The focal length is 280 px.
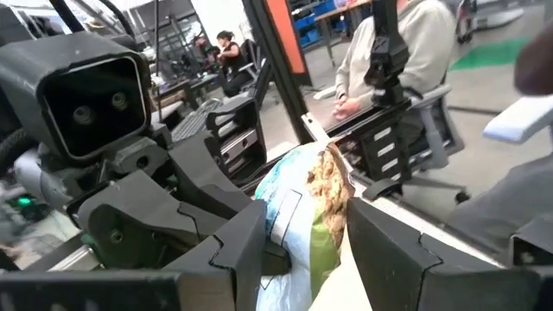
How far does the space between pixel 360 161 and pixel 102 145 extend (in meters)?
0.590

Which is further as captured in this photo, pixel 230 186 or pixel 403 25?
pixel 403 25

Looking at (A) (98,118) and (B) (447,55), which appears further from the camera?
(B) (447,55)

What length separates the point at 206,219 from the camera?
120 mm

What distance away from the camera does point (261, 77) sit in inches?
20.93

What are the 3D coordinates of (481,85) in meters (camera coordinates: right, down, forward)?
(1.725, -0.615, 2.352)

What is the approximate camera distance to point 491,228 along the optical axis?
65.3 cm

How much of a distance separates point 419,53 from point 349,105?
337mm

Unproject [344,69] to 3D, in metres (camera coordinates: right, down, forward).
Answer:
(0.348, -0.470, 1.480)

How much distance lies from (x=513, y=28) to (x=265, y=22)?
4.239 metres

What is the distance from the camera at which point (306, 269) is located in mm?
103

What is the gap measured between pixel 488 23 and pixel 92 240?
4.878m

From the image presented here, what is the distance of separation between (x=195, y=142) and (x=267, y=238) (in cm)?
7.4

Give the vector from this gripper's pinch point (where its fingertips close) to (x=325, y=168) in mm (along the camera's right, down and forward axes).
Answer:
(8, -15, 0)

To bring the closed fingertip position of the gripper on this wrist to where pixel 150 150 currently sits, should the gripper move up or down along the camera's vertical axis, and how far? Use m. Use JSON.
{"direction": "up", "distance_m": 0.023}

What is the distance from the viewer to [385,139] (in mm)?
654

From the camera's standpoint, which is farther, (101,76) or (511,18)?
(511,18)

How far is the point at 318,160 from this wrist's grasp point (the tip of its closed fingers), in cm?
1.9

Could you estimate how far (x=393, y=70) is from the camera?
0.623 m

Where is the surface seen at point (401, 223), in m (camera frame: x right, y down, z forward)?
(0.035, 0.019, 0.080)

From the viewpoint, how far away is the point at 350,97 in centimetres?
130.8

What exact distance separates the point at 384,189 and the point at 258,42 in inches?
13.33

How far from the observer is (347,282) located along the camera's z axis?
1.055 feet

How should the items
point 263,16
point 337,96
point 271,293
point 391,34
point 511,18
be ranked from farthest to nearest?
point 511,18, point 337,96, point 391,34, point 263,16, point 271,293

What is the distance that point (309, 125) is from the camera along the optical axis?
569 mm

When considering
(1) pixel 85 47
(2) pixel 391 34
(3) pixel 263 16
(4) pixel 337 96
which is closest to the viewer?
(1) pixel 85 47

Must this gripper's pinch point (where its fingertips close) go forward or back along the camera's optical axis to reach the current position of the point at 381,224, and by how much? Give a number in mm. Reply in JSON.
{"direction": "back", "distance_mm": 29}
